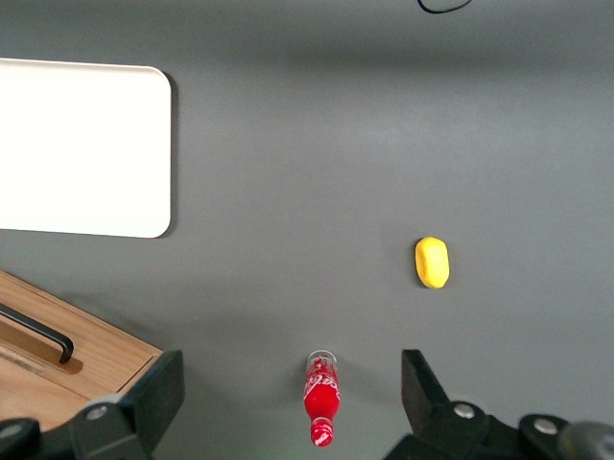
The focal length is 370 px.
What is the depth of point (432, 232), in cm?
59.7
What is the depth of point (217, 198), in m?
0.589
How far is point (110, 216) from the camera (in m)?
0.587
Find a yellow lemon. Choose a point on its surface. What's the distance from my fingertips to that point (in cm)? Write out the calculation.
Where the fingertips would meet: at (288, 357), depth ≈ 15.5 cm
Yellow lemon: at (432, 261), depth ≈ 56.2 cm
Ahead = object depth - fingertip depth = 56.2 - 15.5 = 40.7 cm
Right of the fingertips ≈ 19.4 cm
Down from the fingertips ≈ -0.7 cm
Total distance = √(ahead² + right² + down²) = √(40.7² + 19.4² + (-0.7)²) = 45.1 cm
